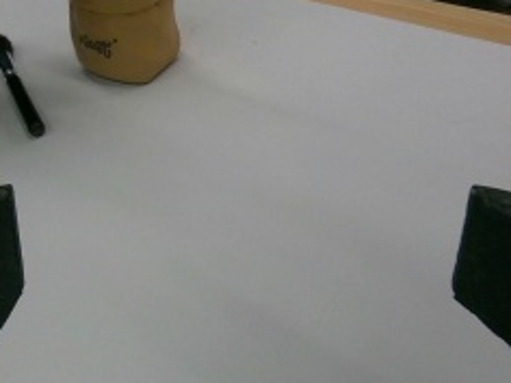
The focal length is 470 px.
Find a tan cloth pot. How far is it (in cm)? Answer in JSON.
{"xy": [122, 16], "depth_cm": 32.1}
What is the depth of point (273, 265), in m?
0.233
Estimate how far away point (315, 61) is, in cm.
36.4
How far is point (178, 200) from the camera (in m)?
0.271
